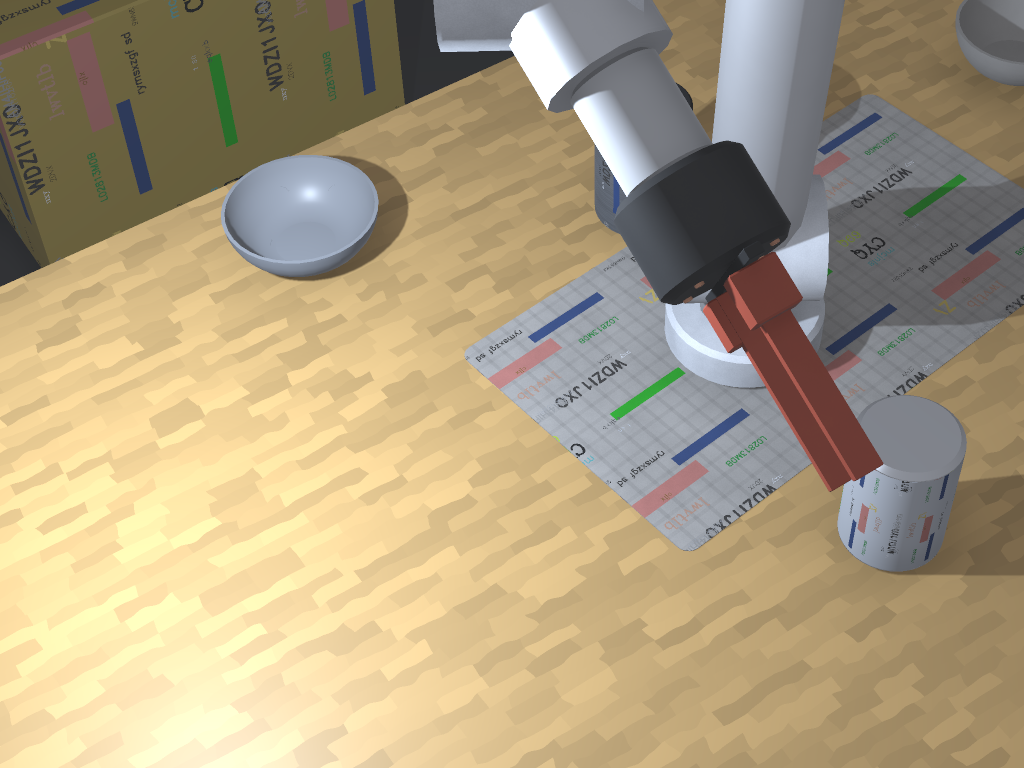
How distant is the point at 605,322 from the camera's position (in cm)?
138.0

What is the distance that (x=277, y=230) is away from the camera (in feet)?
4.780

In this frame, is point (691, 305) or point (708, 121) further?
point (708, 121)

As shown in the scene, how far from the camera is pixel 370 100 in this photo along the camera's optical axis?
2814mm

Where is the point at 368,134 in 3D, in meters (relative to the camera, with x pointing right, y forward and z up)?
(-0.126, 1.539, 0.220)

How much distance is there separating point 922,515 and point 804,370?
38.6 cm

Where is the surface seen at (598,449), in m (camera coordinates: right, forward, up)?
(0.064, 1.296, -0.049)

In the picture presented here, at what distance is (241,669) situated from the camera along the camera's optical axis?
1183 mm

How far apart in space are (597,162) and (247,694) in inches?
20.29

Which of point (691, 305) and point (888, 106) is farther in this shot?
point (888, 106)

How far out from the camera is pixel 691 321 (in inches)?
52.35

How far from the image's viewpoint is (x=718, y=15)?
1632 mm

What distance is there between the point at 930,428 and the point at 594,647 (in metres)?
0.268

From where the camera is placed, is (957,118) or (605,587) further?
(957,118)

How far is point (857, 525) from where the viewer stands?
1196mm

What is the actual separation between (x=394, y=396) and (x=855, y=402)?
350mm

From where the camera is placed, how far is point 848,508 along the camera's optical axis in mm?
1199
